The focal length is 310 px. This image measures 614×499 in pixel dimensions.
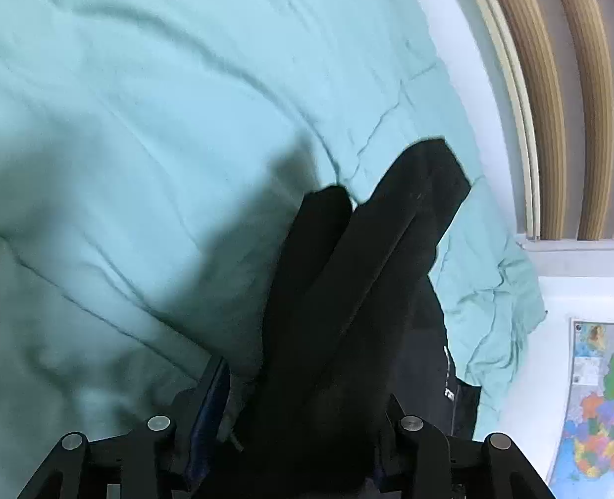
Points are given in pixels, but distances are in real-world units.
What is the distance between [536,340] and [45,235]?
1.377 m

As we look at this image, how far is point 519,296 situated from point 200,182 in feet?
3.794

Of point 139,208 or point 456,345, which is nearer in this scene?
point 139,208

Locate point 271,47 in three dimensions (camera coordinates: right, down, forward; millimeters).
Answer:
(-20, -131, 165)

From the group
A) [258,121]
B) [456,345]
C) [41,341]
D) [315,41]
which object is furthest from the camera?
[456,345]

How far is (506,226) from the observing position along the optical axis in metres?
0.936

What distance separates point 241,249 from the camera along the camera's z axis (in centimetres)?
14.4

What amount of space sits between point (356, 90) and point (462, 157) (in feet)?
1.891

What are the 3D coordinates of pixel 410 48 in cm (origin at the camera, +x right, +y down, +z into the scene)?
(20.6, -39.9, 48.0)

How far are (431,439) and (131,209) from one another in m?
0.124

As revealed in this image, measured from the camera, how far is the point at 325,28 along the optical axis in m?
0.215

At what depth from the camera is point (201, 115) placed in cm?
12.8

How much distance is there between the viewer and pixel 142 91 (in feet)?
0.340

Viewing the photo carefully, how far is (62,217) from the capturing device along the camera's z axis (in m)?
0.079

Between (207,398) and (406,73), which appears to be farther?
(406,73)

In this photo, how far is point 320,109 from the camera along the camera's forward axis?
0.667 feet

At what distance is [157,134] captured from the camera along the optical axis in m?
0.110

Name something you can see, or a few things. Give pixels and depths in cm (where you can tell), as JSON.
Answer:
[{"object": "teal bed cover", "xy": [96, 120], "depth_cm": 8.8}, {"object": "tan ribbed headboard", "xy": [591, 95]}, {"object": "black garment", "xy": [364, 293], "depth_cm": 10.6}]
